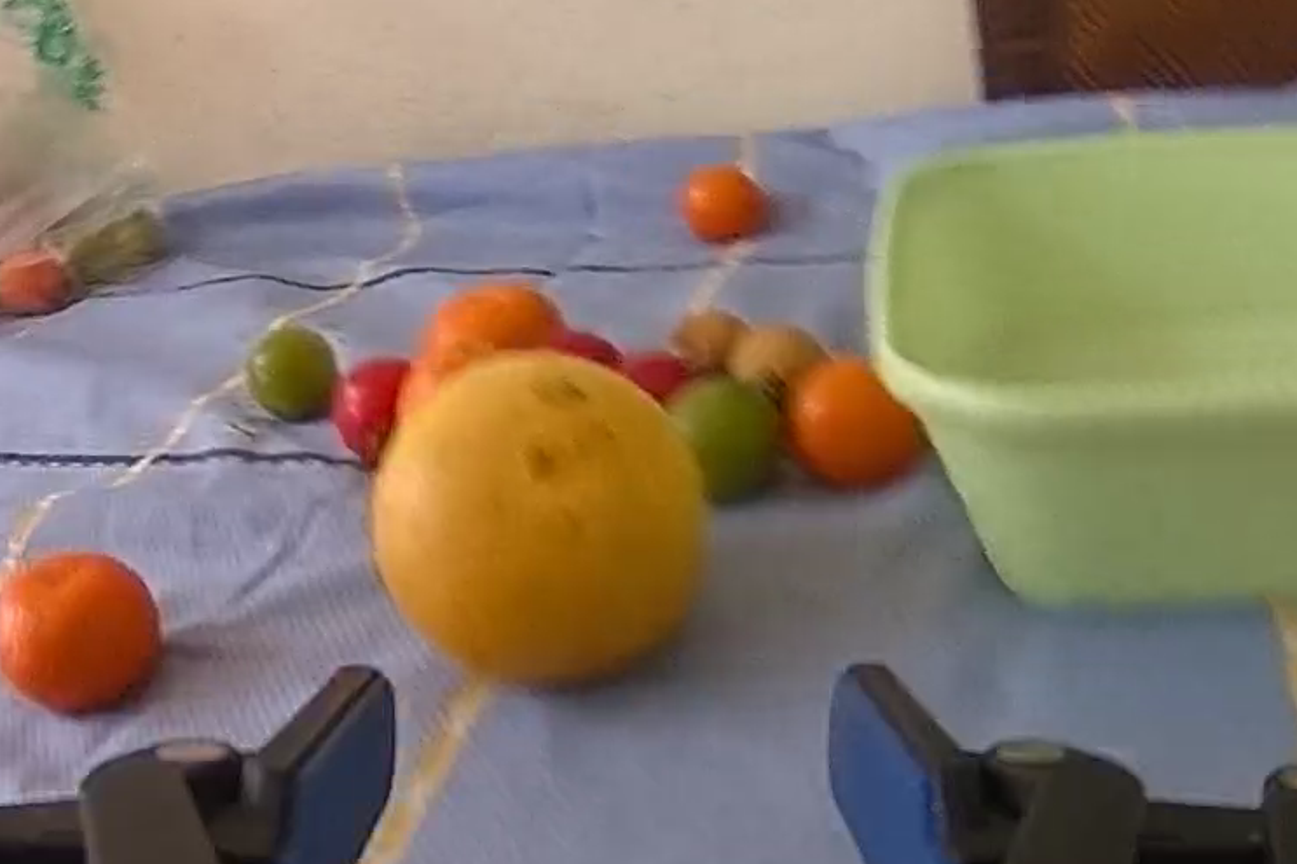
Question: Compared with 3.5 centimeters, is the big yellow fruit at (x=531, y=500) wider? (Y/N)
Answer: Y

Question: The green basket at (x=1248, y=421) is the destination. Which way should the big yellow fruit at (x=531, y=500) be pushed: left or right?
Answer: Right

